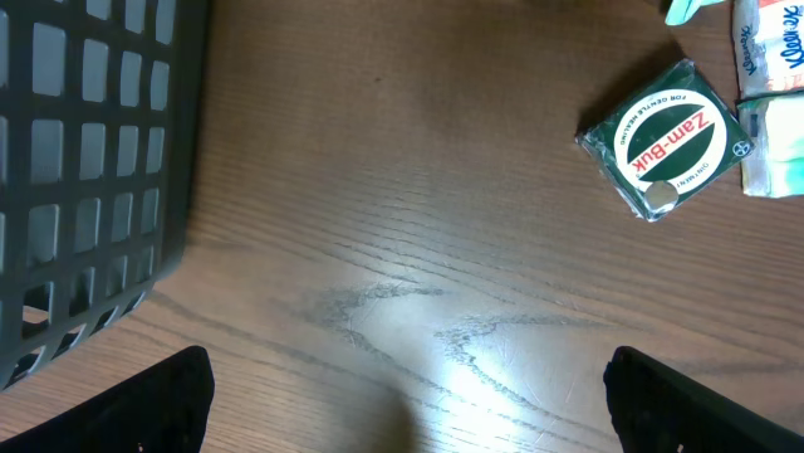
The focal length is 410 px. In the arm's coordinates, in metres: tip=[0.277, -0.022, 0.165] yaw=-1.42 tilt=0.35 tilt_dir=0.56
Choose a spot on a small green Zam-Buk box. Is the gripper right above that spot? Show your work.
Small green Zam-Buk box: at (671, 140)
Spot straight below the gripper: (442, 241)
Error right in the picture: about 0.122 m
Error up in the picture: about 0.063 m
Picture right, in the arm's axes = (cos(yaw), sin(yaw)) = (cos(-1.42), sin(-1.42)) = (0.150, -0.989)
Picture up, in the arm's axes = (-sin(yaw), cos(yaw)) = (0.989, 0.150)
Move = error right * picture right + error up * picture up = 0.122 * (0.150, -0.989) + 0.063 * (0.989, 0.150) = (0.081, -0.111) m
Target = tip + move = (0.277, -0.022) + (0.081, -0.111) = (0.358, -0.133) m
Length of the move = sqrt(0.081^2 + (-0.111)^2) = 0.137 m
Lined up (within 0.02 m)? 0.137 >= 0.02, so no
